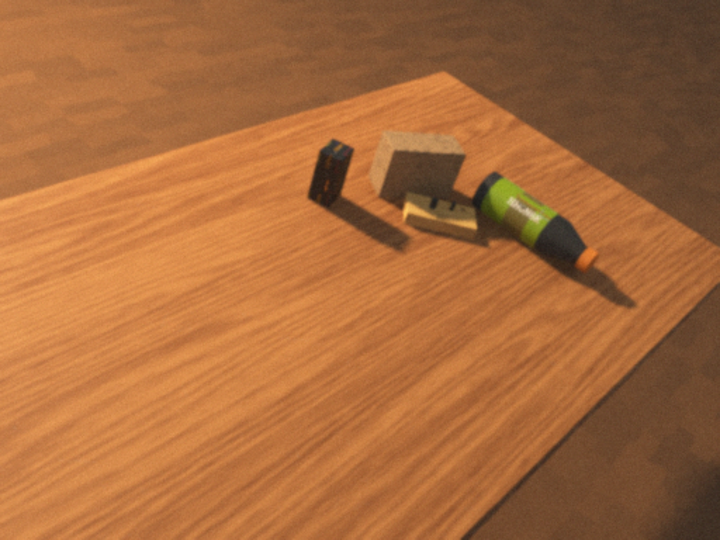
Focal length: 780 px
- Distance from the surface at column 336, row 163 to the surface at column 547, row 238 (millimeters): 273
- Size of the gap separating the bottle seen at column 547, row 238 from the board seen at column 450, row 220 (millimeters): 10
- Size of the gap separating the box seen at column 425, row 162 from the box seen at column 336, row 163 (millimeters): 50
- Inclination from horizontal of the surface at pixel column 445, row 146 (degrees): 2
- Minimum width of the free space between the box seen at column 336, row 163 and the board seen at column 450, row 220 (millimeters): 81
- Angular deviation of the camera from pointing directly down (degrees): 51
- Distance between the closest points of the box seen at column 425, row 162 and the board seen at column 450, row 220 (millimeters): 7
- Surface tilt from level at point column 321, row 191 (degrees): 90
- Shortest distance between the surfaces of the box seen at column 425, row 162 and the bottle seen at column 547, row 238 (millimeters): 29
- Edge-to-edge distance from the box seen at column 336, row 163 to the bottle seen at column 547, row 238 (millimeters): 170
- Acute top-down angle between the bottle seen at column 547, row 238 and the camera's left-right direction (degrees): 43
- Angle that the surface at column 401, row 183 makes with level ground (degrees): 90
